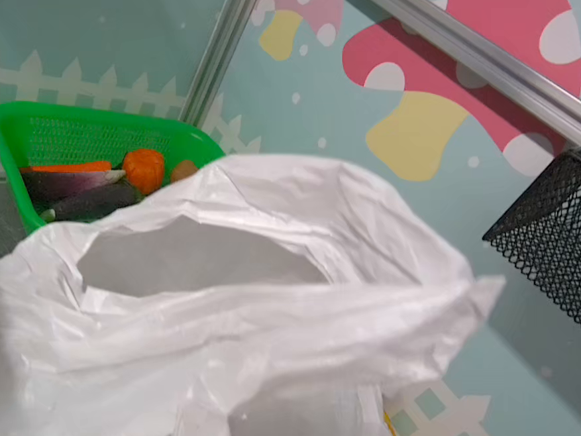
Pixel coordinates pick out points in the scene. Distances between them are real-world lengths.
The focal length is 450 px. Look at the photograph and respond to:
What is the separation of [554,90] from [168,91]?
563mm

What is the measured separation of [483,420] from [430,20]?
0.44 meters

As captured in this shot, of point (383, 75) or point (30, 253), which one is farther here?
point (383, 75)

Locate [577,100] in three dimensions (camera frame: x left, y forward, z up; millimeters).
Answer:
(-257, 472, 97)

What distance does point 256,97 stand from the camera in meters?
0.77

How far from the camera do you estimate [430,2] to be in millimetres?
573

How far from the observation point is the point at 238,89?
79.2 cm

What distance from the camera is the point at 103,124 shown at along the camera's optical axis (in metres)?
0.67

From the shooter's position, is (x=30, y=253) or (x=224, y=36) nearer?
(x=30, y=253)

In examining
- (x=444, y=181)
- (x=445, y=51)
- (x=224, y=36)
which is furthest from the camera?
(x=224, y=36)

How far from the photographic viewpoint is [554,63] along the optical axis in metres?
0.52

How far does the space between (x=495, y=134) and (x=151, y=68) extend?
1.682 ft

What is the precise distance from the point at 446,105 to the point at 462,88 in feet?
0.07

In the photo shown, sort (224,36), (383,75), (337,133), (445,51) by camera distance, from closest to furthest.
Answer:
1. (445,51)
2. (383,75)
3. (337,133)
4. (224,36)

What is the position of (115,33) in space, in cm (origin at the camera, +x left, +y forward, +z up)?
(26.5, 65.7, 25.6)

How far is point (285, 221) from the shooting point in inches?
5.61

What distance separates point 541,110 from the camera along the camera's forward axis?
0.49 m

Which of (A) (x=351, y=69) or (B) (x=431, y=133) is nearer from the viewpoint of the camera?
(B) (x=431, y=133)

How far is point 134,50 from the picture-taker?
69.5cm

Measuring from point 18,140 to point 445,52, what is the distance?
564 mm

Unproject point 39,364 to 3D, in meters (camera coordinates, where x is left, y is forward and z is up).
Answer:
(0.083, 0.132, -0.045)

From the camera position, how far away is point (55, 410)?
12.9 centimetres

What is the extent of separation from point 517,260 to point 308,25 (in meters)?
0.47
